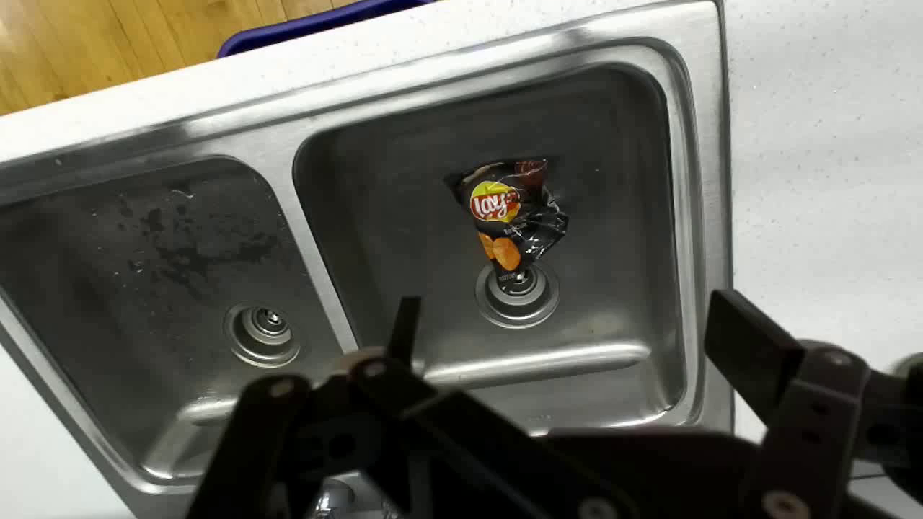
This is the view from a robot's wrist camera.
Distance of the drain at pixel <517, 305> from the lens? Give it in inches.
28.8 inches
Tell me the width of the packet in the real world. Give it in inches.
3.8 inches
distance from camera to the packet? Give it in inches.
23.9 inches
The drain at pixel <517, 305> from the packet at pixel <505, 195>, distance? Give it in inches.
7.4 inches
